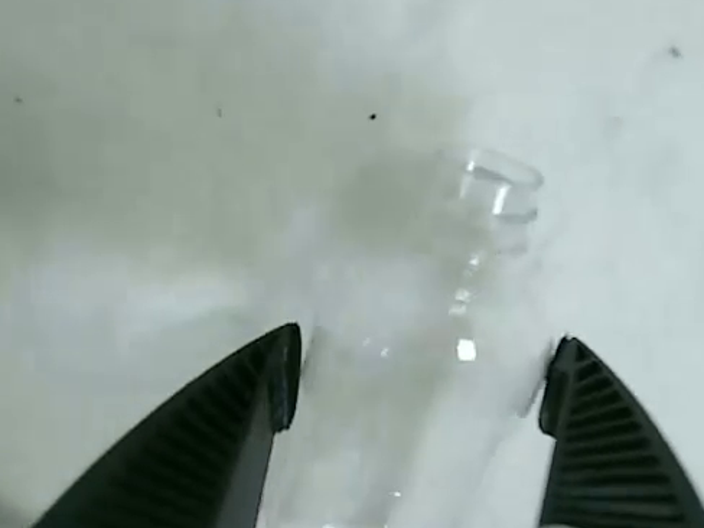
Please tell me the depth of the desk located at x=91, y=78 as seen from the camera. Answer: 5.0in
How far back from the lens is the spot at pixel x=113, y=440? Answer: 6.3in
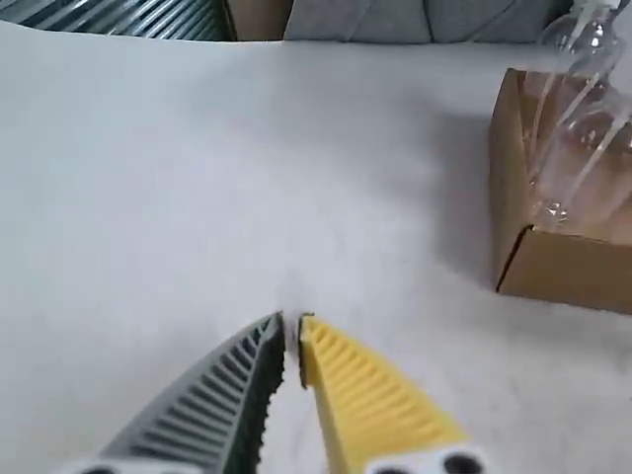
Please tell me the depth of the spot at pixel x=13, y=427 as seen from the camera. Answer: 7.7in
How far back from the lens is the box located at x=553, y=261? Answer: 8.5in
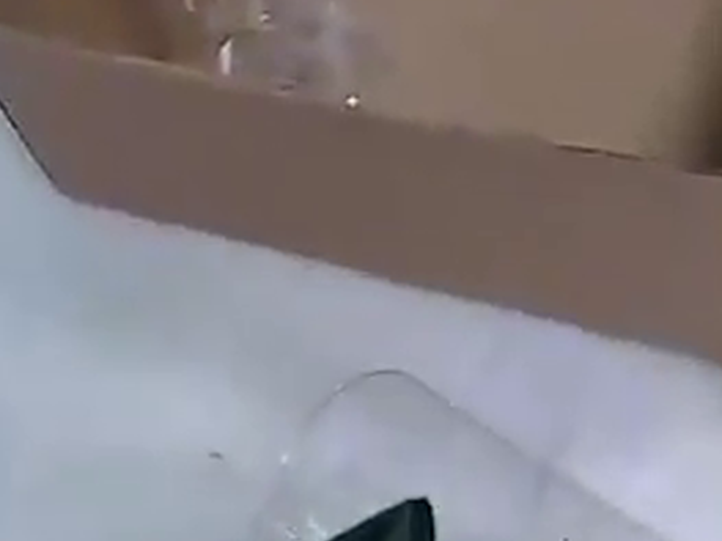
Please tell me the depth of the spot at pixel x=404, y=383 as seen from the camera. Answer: 9.2in
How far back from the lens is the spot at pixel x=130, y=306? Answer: 10.0in
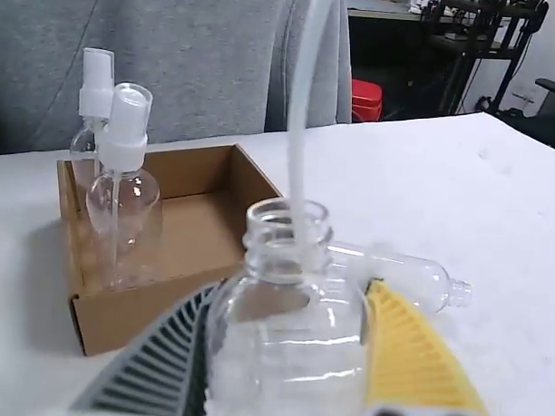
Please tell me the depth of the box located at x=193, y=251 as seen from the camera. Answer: 13.0in
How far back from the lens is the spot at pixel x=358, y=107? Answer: 62.0in
